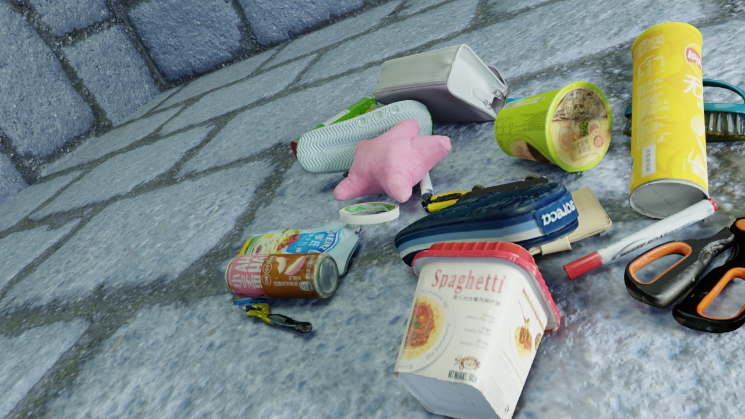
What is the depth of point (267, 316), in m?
0.653
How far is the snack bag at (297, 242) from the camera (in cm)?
77.3
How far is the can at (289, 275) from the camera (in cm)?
69.5
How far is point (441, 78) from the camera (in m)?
0.895
